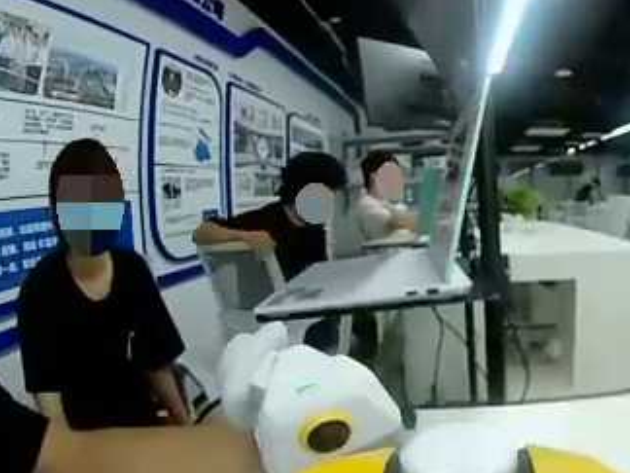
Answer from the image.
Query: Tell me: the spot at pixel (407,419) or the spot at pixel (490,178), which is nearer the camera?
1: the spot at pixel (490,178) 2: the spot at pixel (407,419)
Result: 2
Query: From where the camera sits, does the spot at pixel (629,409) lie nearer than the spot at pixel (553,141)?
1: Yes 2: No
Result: 1
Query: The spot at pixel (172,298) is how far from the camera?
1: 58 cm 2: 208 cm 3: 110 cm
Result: 2
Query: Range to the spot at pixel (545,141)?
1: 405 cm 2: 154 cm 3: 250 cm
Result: 1
